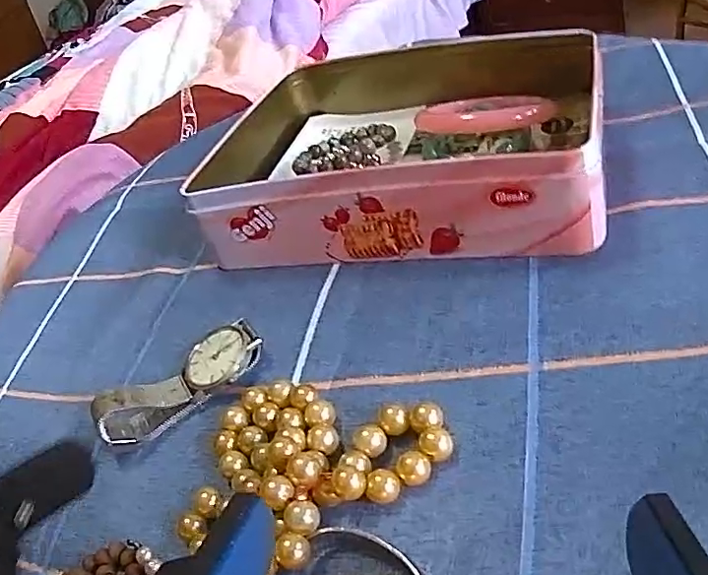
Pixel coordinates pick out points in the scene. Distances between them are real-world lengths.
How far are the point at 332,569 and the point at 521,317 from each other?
0.114 meters

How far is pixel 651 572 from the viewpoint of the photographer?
0.084m

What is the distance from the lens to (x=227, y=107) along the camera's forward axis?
0.768 metres

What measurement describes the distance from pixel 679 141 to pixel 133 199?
34.0 cm

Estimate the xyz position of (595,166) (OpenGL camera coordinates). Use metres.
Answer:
(0.090, 0.048, -0.215)

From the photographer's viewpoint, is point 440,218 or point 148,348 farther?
point 148,348

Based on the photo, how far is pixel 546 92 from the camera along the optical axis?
33.6 centimetres

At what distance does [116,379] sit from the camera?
27.2 centimetres

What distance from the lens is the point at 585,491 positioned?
0.516 feet

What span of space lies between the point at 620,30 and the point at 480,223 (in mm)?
2021

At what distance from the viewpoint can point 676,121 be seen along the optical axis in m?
0.285

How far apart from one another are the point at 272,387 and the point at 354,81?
231 mm

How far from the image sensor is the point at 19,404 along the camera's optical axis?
0.909 feet

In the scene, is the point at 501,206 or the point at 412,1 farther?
the point at 412,1

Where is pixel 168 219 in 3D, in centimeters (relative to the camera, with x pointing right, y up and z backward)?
(-11.7, 4.4, -36.7)

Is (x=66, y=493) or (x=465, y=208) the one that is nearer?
(x=66, y=493)

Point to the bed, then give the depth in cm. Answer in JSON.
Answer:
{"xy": [205, 58], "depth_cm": 88.9}

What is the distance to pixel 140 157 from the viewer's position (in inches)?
26.76
